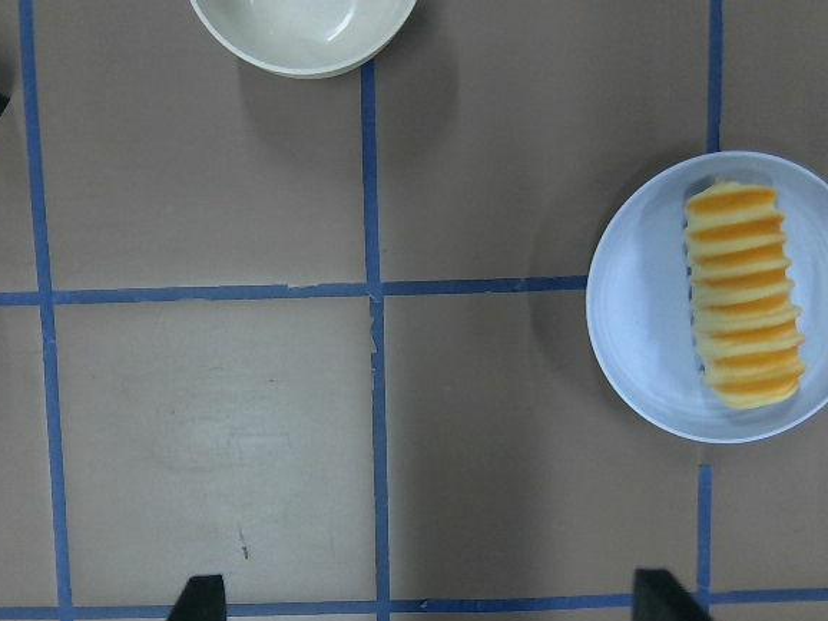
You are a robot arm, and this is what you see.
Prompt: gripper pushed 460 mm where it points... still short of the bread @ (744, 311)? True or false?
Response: false

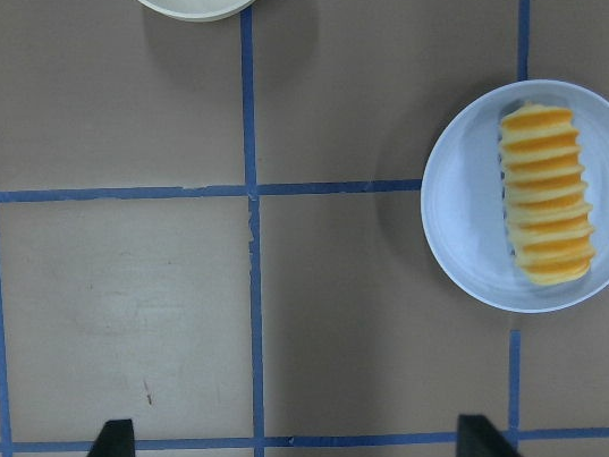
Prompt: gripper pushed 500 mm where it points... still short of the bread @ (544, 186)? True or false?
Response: false

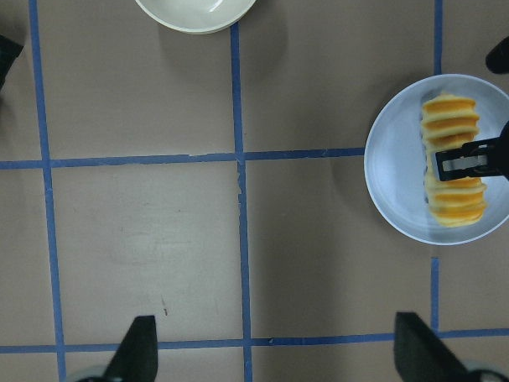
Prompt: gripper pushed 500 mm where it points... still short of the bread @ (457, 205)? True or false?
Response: false

